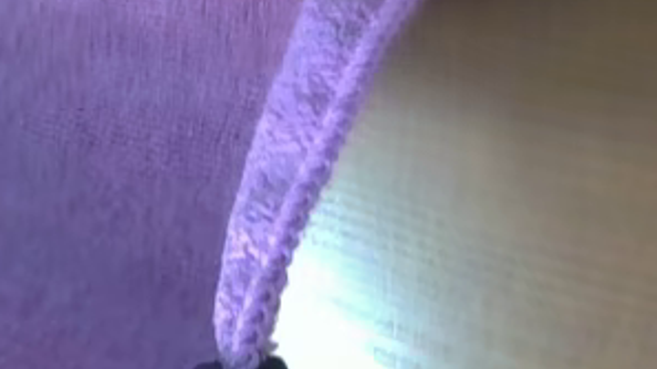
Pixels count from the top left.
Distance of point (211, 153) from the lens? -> It's roughly 170 millimetres from the lens.
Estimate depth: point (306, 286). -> It's 209 millimetres away.
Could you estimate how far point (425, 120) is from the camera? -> The depth is 190 millimetres.
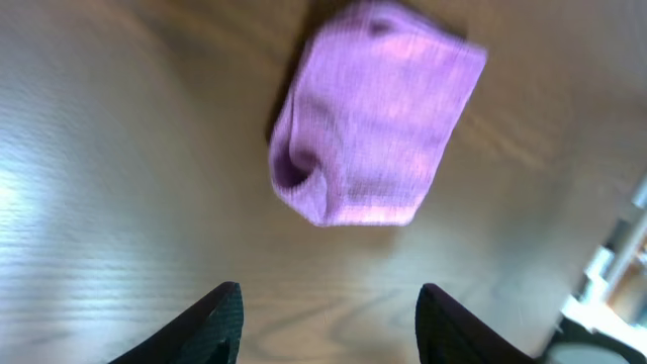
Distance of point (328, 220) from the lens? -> It's roughly 214 millimetres from the lens.
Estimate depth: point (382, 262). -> It's 346 millimetres away.
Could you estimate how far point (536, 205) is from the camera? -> The depth is 515 millimetres.
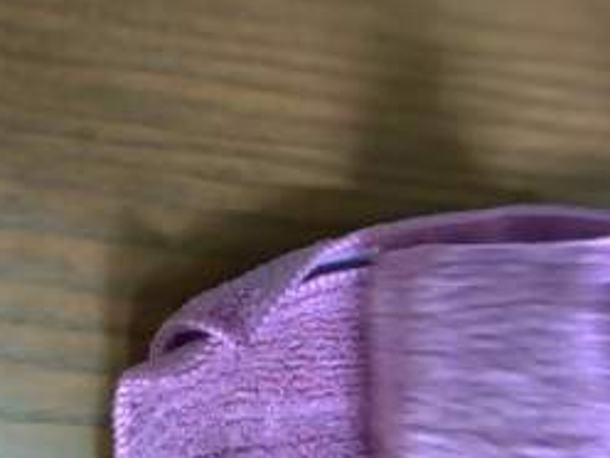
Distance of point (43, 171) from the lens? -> It's roughly 181 millimetres from the lens.
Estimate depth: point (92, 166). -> It's 186 millimetres away.
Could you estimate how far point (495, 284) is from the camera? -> The depth is 232 millimetres.
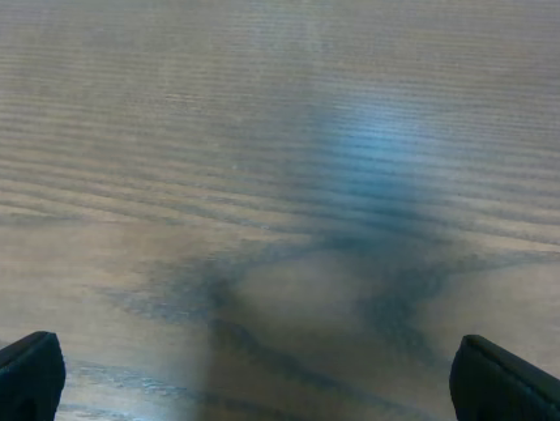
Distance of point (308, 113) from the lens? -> It's roughly 238 millimetres from the lens.
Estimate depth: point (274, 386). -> It's 182 millimetres away.
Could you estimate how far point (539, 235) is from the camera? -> The depth is 210 millimetres.
